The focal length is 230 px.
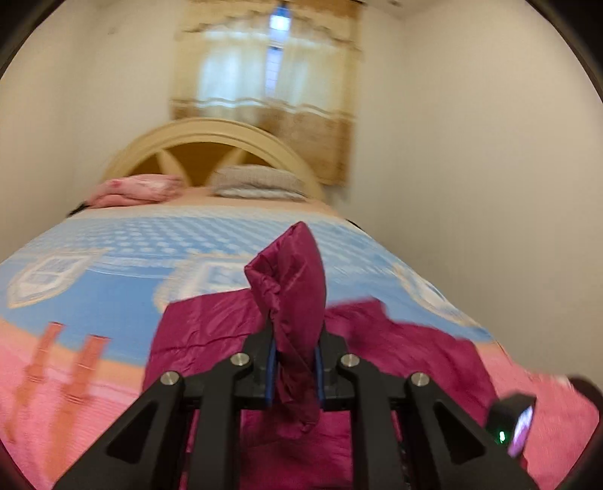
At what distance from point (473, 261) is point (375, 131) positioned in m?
1.326

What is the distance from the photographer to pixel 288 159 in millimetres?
1599

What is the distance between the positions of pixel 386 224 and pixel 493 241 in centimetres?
108.8

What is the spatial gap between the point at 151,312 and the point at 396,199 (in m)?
1.966

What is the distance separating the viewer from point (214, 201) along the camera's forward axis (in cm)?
119.4

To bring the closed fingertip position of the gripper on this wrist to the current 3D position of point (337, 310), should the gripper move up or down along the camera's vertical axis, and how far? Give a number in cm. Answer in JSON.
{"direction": "down", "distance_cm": 4.9}

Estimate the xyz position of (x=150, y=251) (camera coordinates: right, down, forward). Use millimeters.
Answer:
(-408, -25, 567)

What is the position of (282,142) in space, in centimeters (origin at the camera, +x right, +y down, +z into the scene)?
(-9.8, -87.1, 155.1)

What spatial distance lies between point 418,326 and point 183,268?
1.722 ft

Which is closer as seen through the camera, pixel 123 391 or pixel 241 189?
pixel 123 391

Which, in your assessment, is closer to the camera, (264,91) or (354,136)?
(264,91)

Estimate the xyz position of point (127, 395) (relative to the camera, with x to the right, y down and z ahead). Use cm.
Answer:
(-21.3, 17.2, 20.0)

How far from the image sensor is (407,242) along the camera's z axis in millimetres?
1753

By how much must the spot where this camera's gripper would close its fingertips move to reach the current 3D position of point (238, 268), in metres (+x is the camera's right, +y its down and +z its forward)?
(-0.138, -0.017, 0.425)

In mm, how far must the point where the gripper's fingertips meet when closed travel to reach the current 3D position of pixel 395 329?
307

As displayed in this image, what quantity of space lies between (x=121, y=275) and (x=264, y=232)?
495 millimetres

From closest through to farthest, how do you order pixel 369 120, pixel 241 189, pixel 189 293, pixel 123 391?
pixel 123 391
pixel 189 293
pixel 241 189
pixel 369 120

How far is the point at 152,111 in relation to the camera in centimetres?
123.4

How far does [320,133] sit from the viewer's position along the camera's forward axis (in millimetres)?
1587

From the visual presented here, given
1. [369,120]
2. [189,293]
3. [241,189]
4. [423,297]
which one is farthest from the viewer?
[369,120]

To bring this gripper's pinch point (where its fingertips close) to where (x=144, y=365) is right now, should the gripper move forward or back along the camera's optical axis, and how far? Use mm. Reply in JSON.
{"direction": "forward", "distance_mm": 123}

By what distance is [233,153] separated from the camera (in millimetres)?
1492

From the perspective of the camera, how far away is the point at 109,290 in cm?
37.7

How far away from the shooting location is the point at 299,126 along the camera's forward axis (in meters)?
1.548

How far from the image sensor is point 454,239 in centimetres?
128.3

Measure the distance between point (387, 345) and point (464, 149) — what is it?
150.5 centimetres
